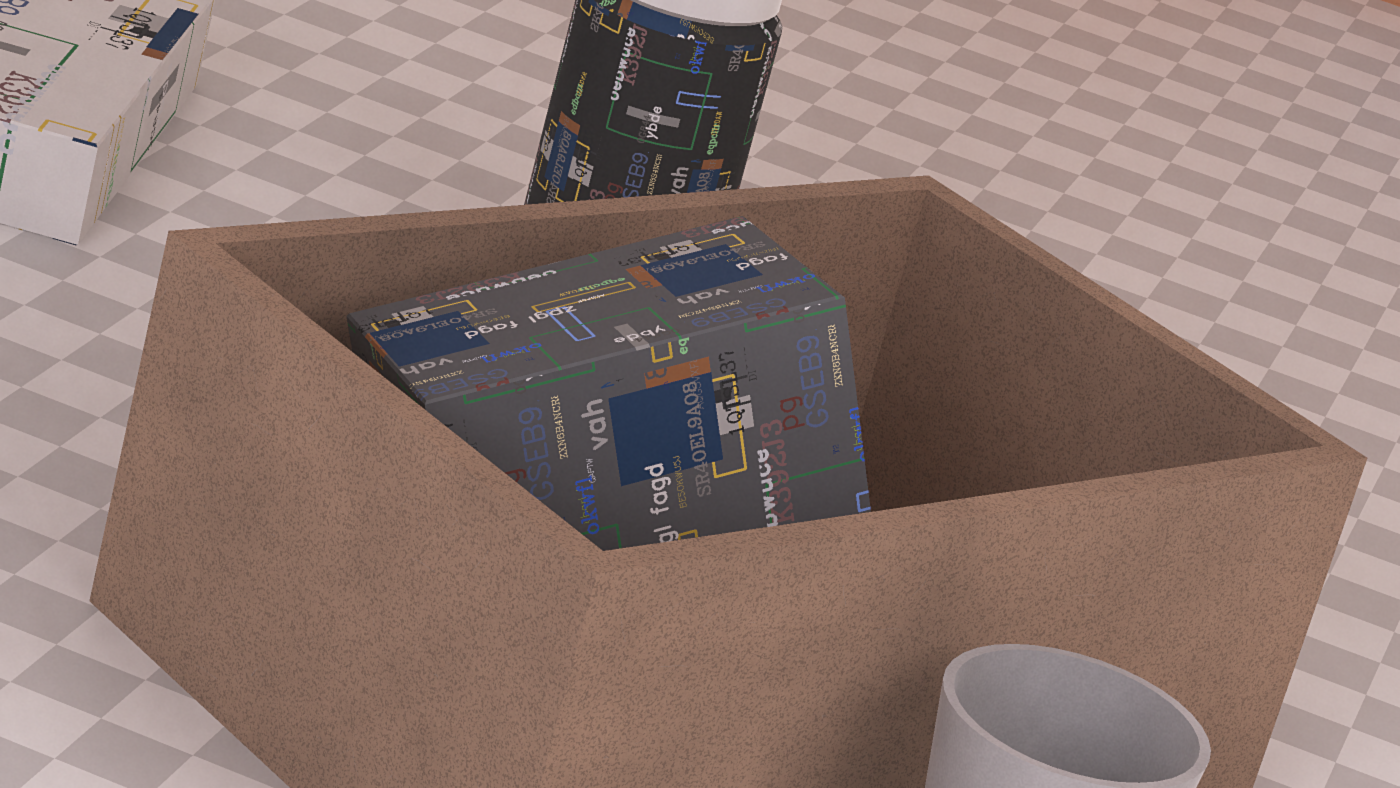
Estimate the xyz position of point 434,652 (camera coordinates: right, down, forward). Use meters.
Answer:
(-0.070, 0.068, 1.089)

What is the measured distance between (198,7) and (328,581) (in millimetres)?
501

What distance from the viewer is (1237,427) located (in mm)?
1258

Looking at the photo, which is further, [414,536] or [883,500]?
[883,500]

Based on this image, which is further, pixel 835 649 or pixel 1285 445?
pixel 1285 445

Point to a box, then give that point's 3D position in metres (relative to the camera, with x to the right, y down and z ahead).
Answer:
[644, 384], at (-0.015, -0.003, 1.137)

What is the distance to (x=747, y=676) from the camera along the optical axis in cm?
109.4

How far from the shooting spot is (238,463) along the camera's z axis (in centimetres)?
114.9

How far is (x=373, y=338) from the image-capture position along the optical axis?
116.4 centimetres

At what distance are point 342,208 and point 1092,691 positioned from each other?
49.0 centimetres

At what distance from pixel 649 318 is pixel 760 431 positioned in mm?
44

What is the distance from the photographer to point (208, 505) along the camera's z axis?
116.1 centimetres

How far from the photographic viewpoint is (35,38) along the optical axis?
1502 millimetres

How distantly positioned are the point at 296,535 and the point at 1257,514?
284 mm

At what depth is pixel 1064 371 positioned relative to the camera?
1.310m

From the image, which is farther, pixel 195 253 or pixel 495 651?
pixel 195 253

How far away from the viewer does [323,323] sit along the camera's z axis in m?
1.206

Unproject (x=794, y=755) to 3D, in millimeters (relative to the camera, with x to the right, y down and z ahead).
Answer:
(26, 98, 1123)
